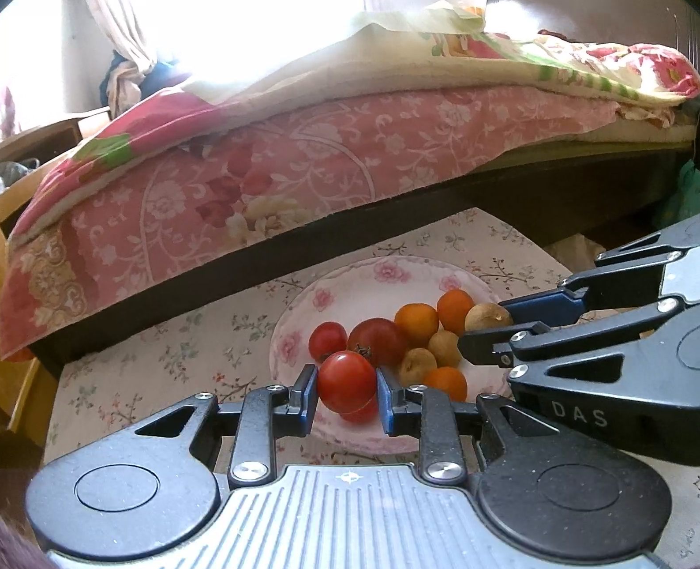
### how far is the point at column 262, row 353 from the point at column 577, row 346 in real life
0.248 m

### What's the depth to the point at column 376, row 62?
It's 0.297 m away.

### How far is the point at column 376, row 62 to the point at column 160, row 270?
I get 0.315 m.

### What is the depth value of the point at column 277, row 393?
It's roughly 0.106 m from the lens.

### What's the distance to the point at column 190, row 190 from the camera position?
I'd say 0.285 m.

### What's the depth of the point at column 577, row 346 in this frame?
Approximately 0.088 m.

### Say the depth of the point at column 160, row 270.
0.298 m or so.

